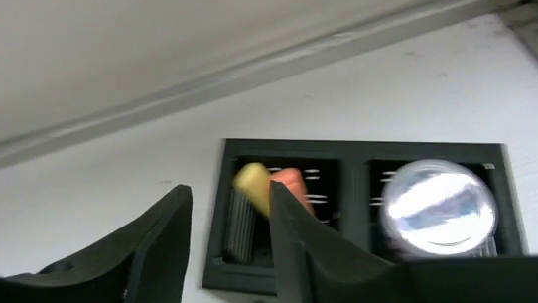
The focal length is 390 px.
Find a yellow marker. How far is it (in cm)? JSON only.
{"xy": [252, 180], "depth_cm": 27.4}
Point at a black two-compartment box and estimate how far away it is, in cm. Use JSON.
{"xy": [346, 173], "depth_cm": 25.9}
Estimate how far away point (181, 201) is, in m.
0.124
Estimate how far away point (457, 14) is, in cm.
48.1
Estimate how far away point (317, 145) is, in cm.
27.3
